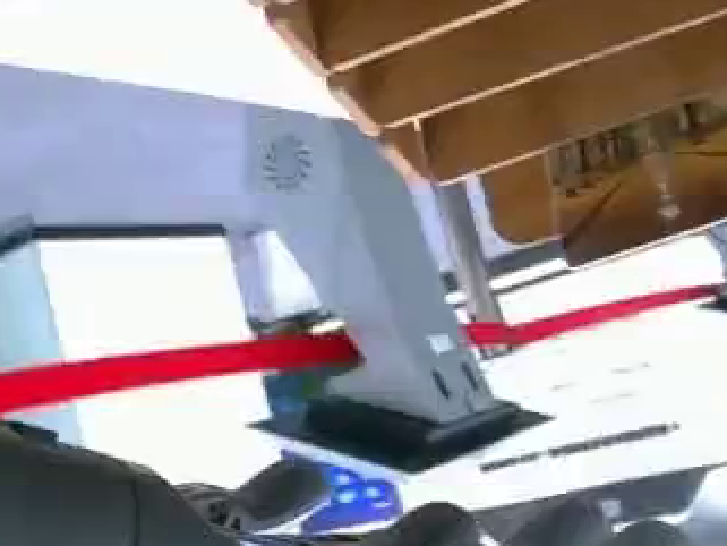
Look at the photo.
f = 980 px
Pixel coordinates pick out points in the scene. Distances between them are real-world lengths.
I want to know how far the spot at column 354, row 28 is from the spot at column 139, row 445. Roughly 3.615 m.
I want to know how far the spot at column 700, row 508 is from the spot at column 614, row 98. Roughly 8.389 m.
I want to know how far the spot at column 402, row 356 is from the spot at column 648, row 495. Roughly 7.297 m.
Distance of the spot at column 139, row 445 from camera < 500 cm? Yes.
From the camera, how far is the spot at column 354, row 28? Roughly 0.210 m.
